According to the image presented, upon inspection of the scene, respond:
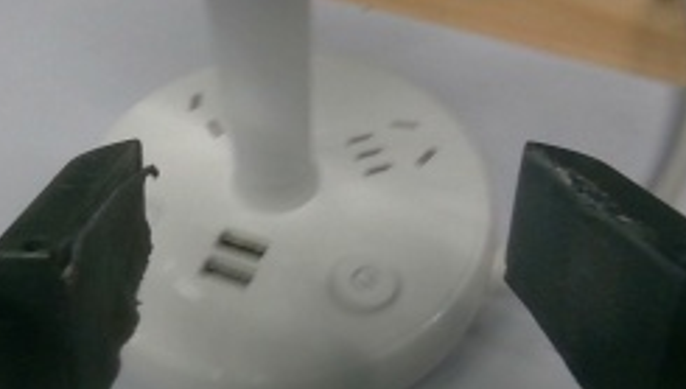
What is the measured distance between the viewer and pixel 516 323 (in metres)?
0.176

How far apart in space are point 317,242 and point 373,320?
0.96 inches

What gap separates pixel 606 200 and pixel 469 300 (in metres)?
0.073

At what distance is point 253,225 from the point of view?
15.7cm

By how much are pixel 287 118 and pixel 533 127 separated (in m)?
0.117

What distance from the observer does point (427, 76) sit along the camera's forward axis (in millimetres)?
241

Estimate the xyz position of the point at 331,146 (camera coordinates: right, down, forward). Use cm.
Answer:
(-0.4, -1.4, 17.5)

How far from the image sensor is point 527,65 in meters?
0.247

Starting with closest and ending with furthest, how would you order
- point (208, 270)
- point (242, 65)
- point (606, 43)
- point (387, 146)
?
1. point (242, 65)
2. point (208, 270)
3. point (387, 146)
4. point (606, 43)

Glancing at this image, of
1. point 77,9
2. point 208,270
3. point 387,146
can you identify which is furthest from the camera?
point 77,9

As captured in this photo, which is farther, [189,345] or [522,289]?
[189,345]

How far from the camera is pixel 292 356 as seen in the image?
13.7 centimetres

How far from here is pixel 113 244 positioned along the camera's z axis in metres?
0.079

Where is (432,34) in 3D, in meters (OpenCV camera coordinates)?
(0.037, -0.067, 0.259)

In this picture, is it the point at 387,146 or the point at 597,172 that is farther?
the point at 387,146

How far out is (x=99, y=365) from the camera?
0.075m

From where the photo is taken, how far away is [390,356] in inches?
5.52

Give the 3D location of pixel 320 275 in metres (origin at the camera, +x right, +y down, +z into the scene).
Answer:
(-0.006, 0.019, 0.148)

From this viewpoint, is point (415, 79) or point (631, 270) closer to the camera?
point (631, 270)

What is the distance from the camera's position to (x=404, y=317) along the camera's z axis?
5.65 inches

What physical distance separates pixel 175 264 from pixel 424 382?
7.1cm

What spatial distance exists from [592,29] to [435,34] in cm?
9.0

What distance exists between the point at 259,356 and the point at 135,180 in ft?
0.203
